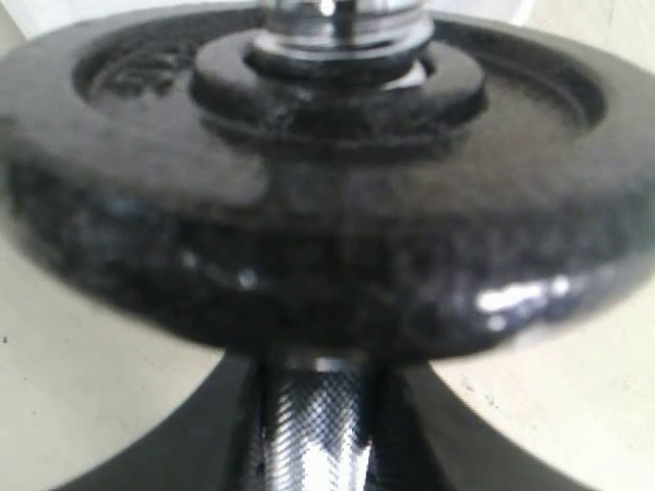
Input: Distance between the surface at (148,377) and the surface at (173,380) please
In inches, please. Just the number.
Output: 0.4
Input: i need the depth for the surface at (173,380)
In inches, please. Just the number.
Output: 8.0
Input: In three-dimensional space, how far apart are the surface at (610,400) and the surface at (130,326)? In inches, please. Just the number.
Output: 9.4
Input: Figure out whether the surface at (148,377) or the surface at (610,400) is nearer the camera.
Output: surface at (148,377)
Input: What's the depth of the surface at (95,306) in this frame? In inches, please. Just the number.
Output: 7.5
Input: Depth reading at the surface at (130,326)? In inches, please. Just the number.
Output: 7.8
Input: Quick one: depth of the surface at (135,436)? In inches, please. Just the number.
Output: 7.9
